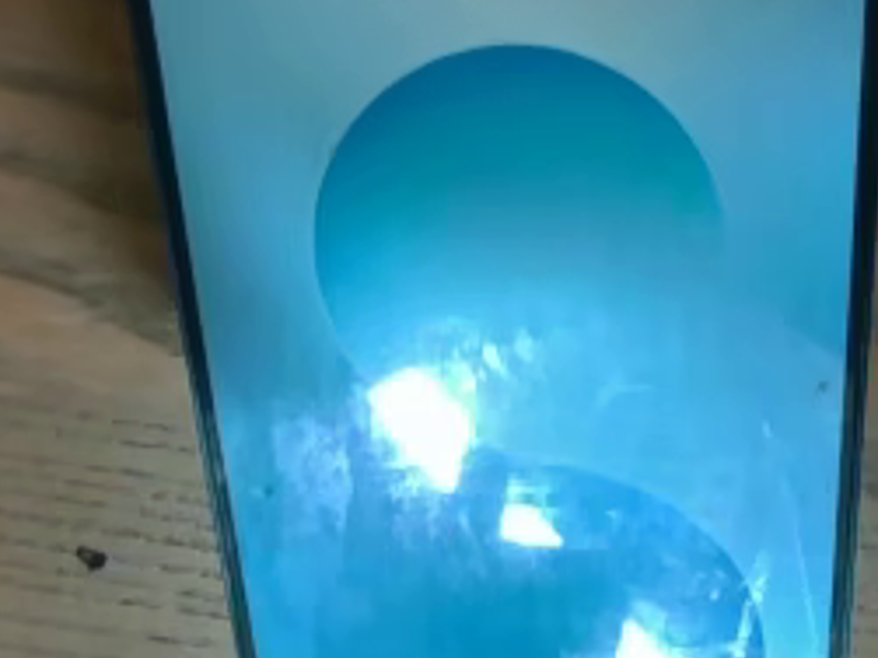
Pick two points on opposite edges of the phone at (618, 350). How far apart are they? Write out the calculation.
Physical size ≈ 7.4 cm
Edge pixels: (187, 350), (865, 350)
Size in pixels = 865 − 187 = 678 px
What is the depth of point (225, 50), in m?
0.113
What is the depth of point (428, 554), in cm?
13.4
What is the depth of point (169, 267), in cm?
13.0
